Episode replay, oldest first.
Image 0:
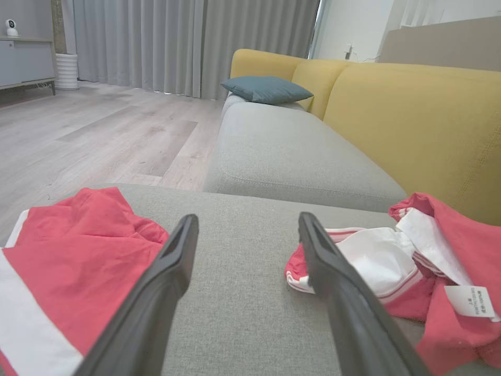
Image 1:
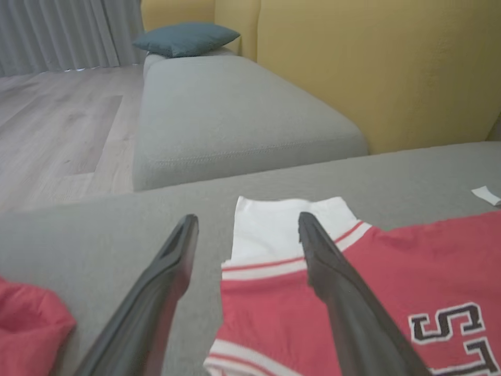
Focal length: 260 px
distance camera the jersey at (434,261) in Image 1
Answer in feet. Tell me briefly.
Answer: Maybe 0.8 ft.
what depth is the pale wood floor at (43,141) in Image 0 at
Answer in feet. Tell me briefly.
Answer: Approximately 4.8 ft.
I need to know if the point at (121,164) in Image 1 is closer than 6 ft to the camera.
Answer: Yes.
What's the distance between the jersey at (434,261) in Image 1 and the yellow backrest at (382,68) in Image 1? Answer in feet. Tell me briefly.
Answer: Best guess: 1.7 ft.
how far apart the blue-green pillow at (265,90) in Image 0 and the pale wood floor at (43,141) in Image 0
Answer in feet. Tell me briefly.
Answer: The distance is about 4.5 ft.
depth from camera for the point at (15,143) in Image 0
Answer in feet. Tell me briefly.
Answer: It's roughly 4.5 ft from the lens.
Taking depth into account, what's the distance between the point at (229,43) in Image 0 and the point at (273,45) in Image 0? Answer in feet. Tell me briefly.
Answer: About 1.9 ft apart.
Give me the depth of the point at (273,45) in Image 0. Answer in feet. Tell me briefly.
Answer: Close to 11.1 ft.
